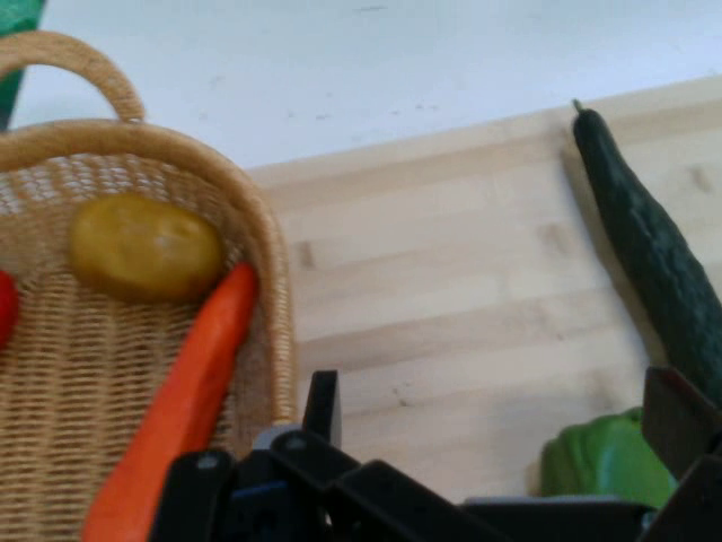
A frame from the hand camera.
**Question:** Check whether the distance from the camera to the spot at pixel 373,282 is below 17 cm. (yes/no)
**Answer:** no

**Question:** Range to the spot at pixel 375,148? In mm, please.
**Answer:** roughly 470 mm

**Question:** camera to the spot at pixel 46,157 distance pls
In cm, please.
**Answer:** roughly 41.1 cm

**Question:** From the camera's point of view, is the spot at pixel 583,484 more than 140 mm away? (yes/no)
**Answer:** yes

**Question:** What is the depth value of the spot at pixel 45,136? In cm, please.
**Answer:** roughly 40.2 cm

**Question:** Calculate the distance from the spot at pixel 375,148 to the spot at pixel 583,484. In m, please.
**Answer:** roughly 0.269 m

